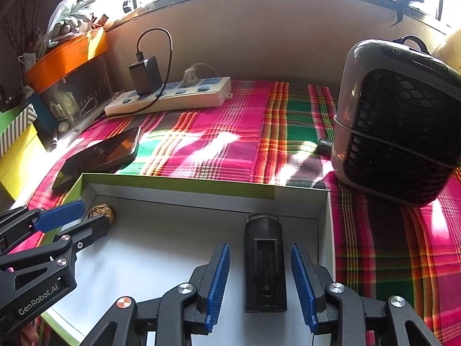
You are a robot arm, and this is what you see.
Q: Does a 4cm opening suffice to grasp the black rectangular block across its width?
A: Yes
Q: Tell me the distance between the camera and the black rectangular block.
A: 11.7cm
